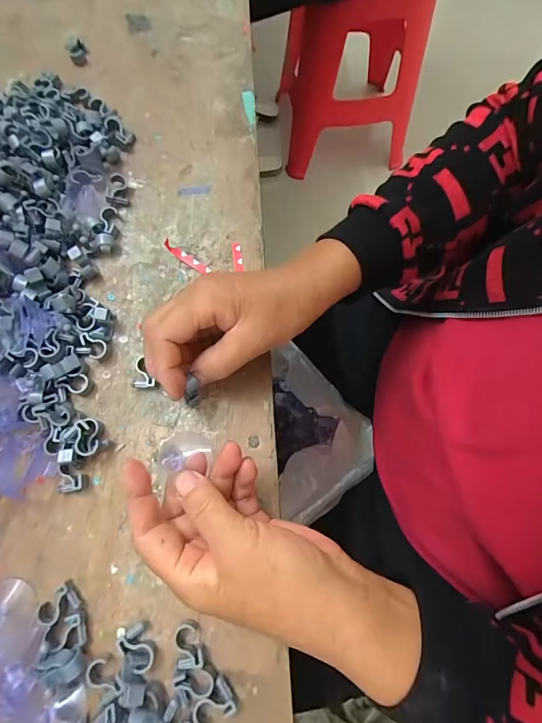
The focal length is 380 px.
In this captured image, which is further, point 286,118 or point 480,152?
point 286,118

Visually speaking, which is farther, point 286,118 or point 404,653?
point 286,118

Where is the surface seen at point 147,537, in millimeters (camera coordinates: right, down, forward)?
(-67, 95, 204)

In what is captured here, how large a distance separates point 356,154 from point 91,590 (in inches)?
50.13

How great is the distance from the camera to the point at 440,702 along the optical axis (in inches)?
6.86

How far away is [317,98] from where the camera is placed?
3.852 ft

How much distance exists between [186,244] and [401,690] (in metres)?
0.323

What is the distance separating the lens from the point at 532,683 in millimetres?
190

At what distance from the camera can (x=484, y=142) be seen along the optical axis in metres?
0.262

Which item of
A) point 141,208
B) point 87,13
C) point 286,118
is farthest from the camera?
point 286,118

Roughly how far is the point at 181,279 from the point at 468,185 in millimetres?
229

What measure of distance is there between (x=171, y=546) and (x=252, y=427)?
0.101 m

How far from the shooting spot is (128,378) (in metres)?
0.294

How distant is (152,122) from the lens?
0.362 metres

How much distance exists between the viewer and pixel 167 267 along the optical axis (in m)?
0.320

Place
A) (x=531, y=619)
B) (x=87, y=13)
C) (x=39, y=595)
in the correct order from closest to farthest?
(x=531, y=619)
(x=39, y=595)
(x=87, y=13)

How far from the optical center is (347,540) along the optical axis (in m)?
0.442

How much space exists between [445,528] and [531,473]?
93 mm

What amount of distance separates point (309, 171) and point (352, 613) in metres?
1.266

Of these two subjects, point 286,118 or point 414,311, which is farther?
point 286,118

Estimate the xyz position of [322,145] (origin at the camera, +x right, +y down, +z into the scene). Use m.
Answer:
(0.154, -0.640, 1.119)

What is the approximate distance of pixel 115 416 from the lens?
0.285 m

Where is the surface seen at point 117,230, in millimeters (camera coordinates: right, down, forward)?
(-134, -115, 329)
